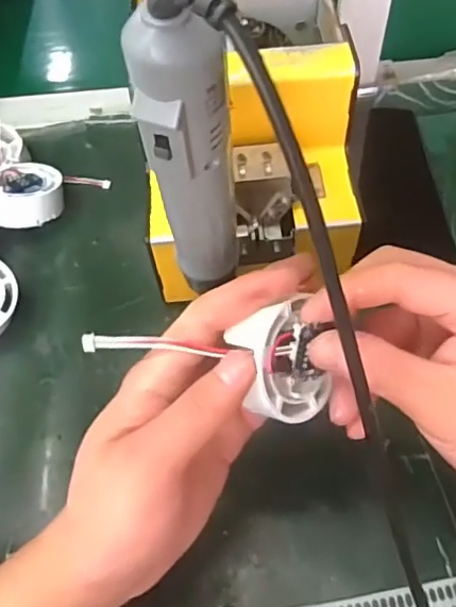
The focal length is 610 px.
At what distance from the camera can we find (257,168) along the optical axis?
33.2cm

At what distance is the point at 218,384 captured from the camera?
25.0 centimetres

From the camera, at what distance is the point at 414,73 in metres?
0.500

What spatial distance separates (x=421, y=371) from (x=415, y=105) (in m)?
0.304

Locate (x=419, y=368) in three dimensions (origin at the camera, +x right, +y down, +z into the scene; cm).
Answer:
(7.7, 2.5, 25.2)

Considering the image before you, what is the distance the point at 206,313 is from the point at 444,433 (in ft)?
0.351

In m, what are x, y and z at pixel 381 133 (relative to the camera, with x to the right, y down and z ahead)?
(0.143, -0.158, 0.541)

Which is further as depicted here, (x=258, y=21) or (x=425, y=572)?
(x=258, y=21)

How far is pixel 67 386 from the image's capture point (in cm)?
38.3

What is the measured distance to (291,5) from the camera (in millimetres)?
363

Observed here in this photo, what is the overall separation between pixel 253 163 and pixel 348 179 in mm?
61

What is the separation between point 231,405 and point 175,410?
21 mm

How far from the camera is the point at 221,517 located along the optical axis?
0.349m

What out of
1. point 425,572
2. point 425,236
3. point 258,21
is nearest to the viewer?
point 425,572

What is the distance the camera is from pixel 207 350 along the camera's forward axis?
26.0 centimetres

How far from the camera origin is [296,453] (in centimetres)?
36.3

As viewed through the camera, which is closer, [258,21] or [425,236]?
[258,21]

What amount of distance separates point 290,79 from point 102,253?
18.9cm

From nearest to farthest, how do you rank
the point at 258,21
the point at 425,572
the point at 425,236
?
the point at 425,572, the point at 258,21, the point at 425,236

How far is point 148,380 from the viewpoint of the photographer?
26.2cm

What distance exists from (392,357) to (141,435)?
0.339 ft

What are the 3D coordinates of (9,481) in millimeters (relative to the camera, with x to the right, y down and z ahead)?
(-118, 93, 359)
